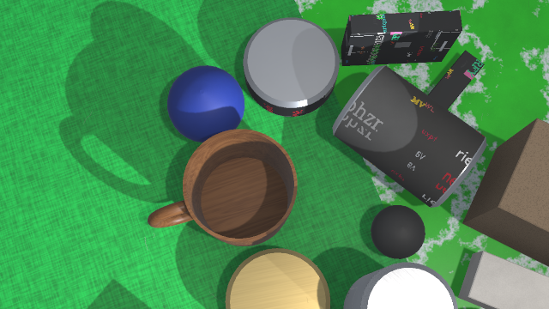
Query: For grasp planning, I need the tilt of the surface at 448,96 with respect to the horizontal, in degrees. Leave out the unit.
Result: 0
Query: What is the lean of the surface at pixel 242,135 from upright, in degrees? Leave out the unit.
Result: 4
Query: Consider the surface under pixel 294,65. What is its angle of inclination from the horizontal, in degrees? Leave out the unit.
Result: 0
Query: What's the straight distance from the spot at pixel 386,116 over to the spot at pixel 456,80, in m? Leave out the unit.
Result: 0.108
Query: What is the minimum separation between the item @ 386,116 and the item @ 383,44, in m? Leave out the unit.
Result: 0.018
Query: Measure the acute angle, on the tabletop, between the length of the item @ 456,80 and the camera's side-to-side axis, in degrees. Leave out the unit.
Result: 50
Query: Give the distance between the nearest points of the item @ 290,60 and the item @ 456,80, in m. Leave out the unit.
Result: 0.081
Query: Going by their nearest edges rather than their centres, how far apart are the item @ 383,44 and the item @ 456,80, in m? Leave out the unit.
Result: 0.010
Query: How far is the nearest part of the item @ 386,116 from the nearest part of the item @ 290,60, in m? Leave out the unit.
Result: 0.023
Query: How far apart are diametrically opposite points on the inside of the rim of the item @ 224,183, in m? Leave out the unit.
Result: 0.084
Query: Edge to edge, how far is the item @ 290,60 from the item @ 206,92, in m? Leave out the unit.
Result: 0.009
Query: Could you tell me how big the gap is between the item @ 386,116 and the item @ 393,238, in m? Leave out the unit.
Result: 0.010
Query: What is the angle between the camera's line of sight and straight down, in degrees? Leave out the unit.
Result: 14
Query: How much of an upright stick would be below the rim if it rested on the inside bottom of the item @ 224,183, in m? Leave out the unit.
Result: 0.072
